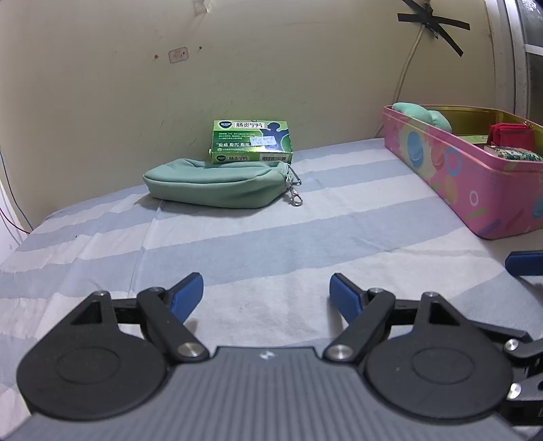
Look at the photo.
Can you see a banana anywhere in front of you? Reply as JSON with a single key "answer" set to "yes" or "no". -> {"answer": "no"}
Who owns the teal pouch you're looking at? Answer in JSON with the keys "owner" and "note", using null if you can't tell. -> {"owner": null, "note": "I can't tell who owns the pouch from the photo."}
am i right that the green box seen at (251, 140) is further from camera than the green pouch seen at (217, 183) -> yes
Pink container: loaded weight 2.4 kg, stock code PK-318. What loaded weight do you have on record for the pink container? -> 2.4 kg
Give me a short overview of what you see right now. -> I'm looking across a surface covered in striped fabric, with a plain wall behind it. A teal pouch lies in front of a green box, and an open pink container holding several items sits on the right. Parts of my black gripper show at the bottom of the view.
